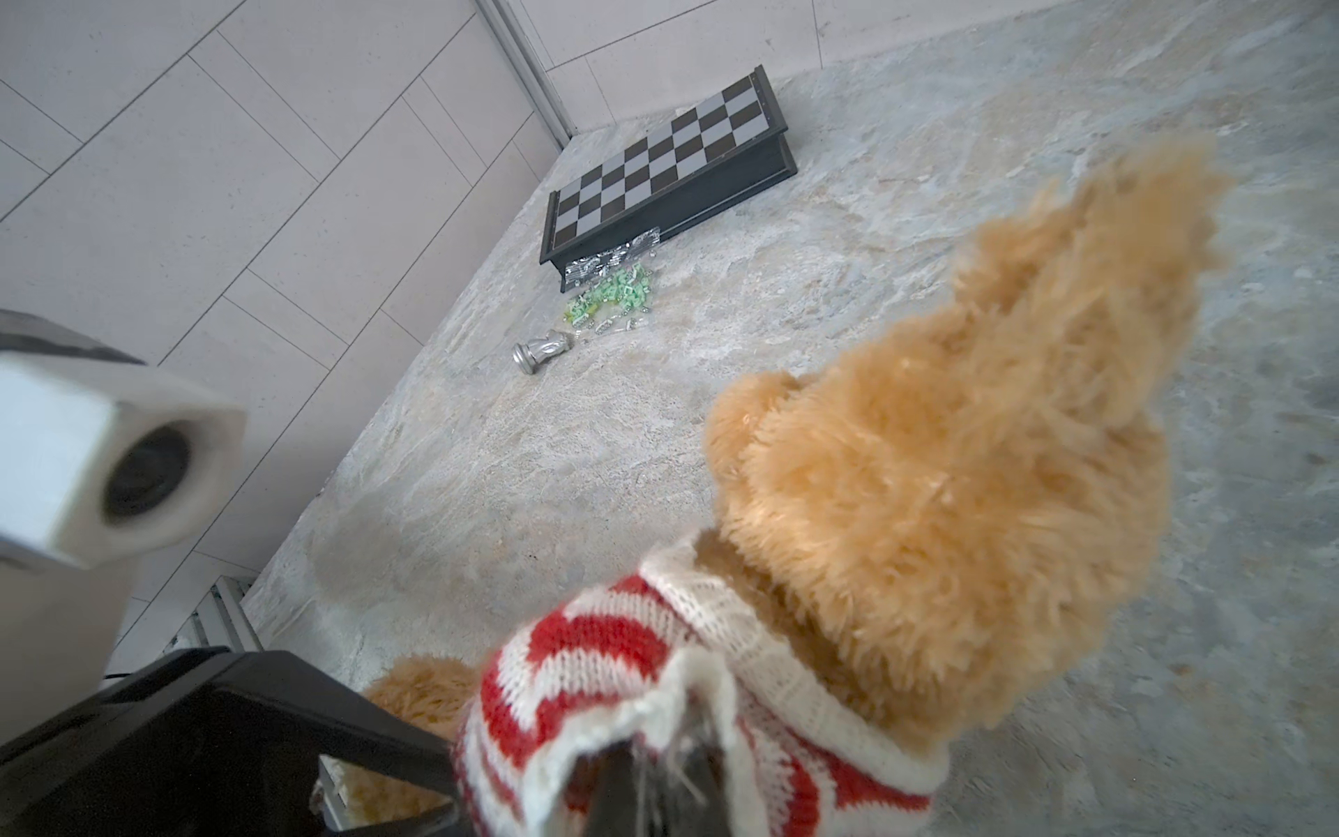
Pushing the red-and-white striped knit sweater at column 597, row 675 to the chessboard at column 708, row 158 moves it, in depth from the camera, farther
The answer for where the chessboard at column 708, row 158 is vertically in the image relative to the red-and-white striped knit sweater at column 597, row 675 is up.
